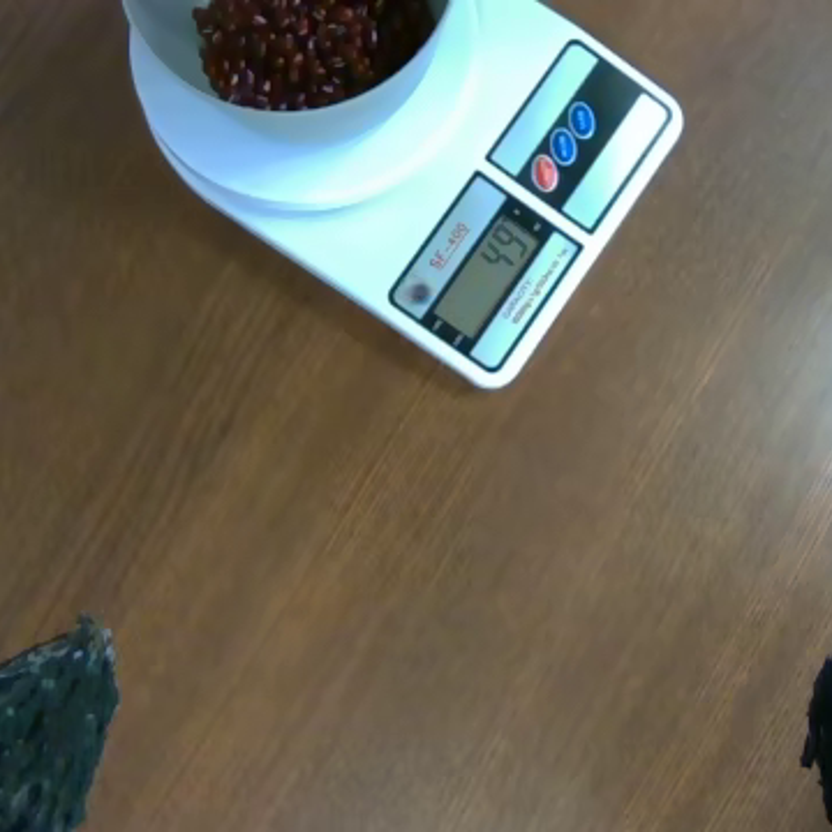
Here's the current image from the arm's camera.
- How much lateral travel brings the tool tip in line with the scale at pixel (451, 209) in inches? Number only. Positive means right.
= -0.4
- Along the viewing direction, how far away is the scale at pixel (451, 209) in inches? Number only.
= 12.4
- Looking through the gripper camera, what's the vertical distance between the gripper's aim line and the scale at pixel (451, 209) in inches? Number only. Positive means down.
= -0.5
